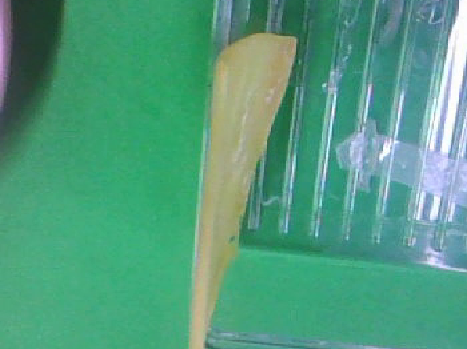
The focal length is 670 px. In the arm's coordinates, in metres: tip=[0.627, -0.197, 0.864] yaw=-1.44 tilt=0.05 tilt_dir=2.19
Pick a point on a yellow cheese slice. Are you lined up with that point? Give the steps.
Yellow cheese slice: at (232, 152)
Where the gripper would land: (219, 151)
Gap right in the picture: about 0.004 m
Gap up in the picture: about -0.003 m
Picture right, in the arm's axes = (cos(yaw), sin(yaw)) = (cos(-1.44), sin(-1.44)) = (0.130, -0.991)
Picture up, in the arm's axes = (-sin(yaw), cos(yaw)) = (0.991, 0.130)
Move = gap right * picture right + gap up * picture up = 0.004 * (0.130, -0.991) + (-0.003) * (0.991, 0.130) = (-0.002, -0.004) m
Target = tip + move = (0.627, -0.197) + (-0.002, -0.004) = (0.625, -0.201) m
Distance to move = sqrt((-0.002)^2 + (-0.004)^2) = 0.004 m
Lined up (within 0.02 m)? 0.004 < 0.02, so yes
